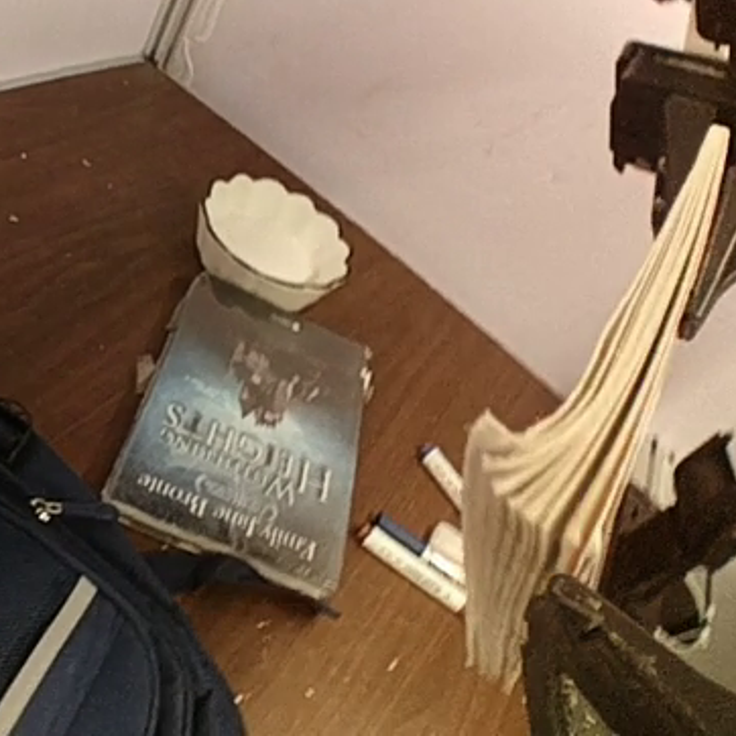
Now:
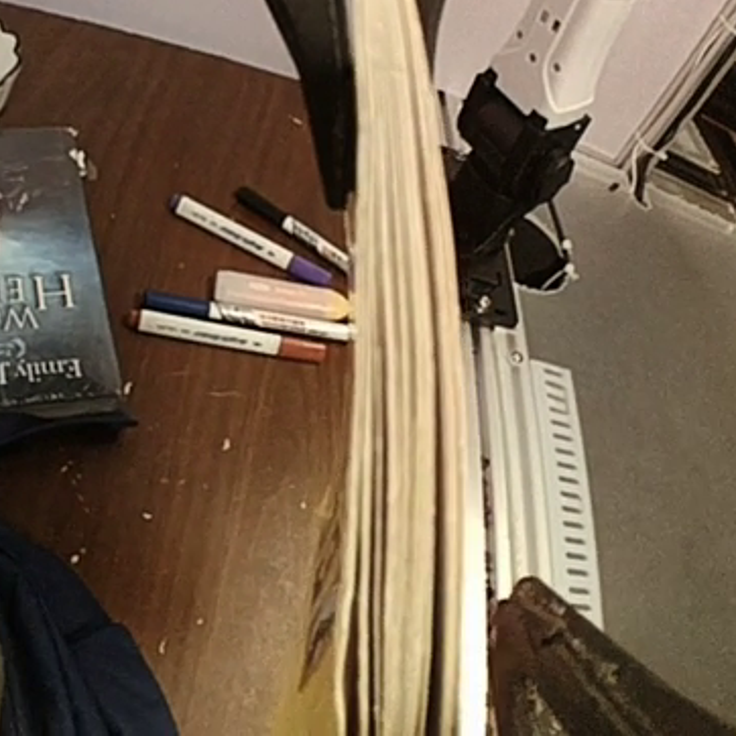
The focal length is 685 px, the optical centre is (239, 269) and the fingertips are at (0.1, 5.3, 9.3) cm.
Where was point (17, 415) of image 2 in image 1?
[245, 565]
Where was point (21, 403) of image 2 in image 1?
[253, 558]
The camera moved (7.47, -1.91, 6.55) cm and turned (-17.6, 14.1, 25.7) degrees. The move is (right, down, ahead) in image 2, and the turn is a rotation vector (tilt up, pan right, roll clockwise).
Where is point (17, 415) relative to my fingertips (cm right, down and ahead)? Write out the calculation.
In image 1: (245, 565)
Lens distortion: too large to triangulate
Estimated depth ≈ 33.3 cm
Right of the camera ≈ -11.4 cm
Down from the camera ≈ 7.5 cm
Offset = (right, down, depth) - fingertips = (-11.4, 7.5, 33.3) - (0.1, 5.3, 9.3) = (-11.5, 2.2, 24.0) cm
Would the fingertips close on that exact spot? no
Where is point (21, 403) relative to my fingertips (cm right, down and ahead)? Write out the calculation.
In image 1: (253, 558)
Lens distortion: too large to triangulate
Estimated depth ≈ 33.7 cm
Right of the camera ≈ -11.2 cm
Down from the camera ≈ 6.9 cm
Offset = (right, down, depth) - fingertips = (-11.2, 6.9, 33.7) - (0.1, 5.3, 9.3) = (-11.3, 1.6, 24.4) cm
Would the fingertips close on that exact spot? no
